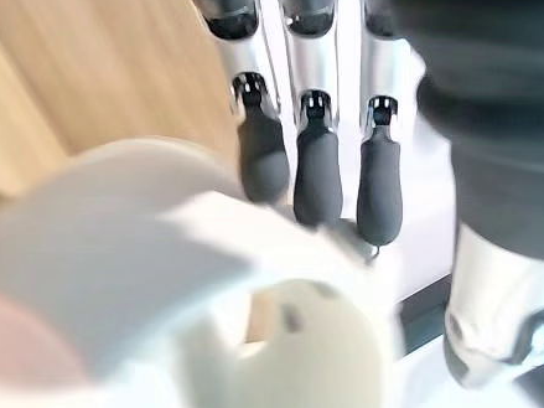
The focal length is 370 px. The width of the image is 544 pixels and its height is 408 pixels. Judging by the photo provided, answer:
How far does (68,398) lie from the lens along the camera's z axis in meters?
0.104

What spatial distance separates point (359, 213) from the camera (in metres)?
0.120

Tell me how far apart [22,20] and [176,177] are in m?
0.066

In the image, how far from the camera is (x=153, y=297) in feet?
0.352

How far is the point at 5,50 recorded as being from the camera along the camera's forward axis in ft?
0.422

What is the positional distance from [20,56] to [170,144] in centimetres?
5.1

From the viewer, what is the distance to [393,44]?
111mm

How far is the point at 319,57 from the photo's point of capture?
0.117m

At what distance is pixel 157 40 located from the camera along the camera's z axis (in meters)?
0.136

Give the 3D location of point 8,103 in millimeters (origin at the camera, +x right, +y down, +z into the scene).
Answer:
(-83, -32, 131)

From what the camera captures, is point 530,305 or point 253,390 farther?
point 253,390

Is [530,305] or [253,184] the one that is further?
[253,184]

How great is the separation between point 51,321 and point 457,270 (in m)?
0.084

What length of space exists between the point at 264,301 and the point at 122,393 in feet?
0.229

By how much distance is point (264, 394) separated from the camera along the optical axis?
0.478 ft

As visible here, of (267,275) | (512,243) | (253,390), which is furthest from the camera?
(253,390)

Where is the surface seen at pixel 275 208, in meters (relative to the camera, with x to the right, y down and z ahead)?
(0.002, 0.001, 0.122)

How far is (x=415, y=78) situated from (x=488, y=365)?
88 mm

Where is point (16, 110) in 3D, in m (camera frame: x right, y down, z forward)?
(-0.081, -0.030, 0.132)

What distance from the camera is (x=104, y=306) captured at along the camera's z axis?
0.105 meters

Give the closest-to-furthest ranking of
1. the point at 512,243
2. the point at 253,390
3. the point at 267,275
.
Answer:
the point at 512,243 < the point at 267,275 < the point at 253,390

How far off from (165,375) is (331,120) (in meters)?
0.097

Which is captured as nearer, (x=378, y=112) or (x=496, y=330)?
(x=496, y=330)
